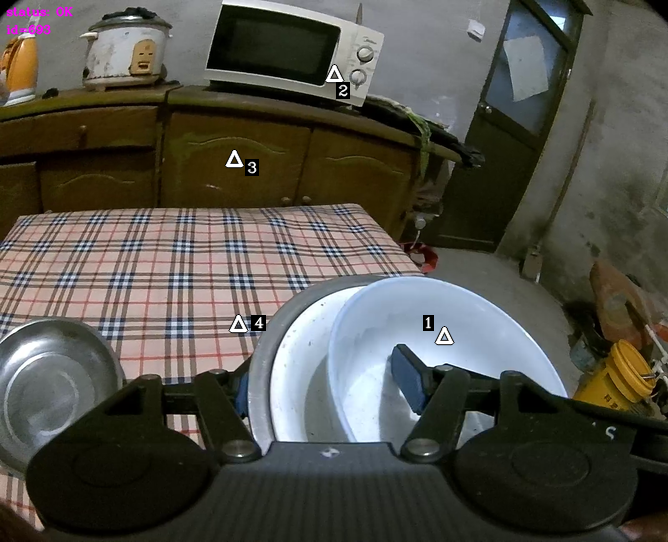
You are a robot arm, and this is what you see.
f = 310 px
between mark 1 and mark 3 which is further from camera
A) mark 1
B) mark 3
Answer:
B
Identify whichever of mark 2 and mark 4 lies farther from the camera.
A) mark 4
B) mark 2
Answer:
B
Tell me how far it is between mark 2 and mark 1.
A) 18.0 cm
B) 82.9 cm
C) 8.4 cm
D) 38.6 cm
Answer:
B
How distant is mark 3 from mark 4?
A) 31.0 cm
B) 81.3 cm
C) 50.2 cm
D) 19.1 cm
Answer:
C
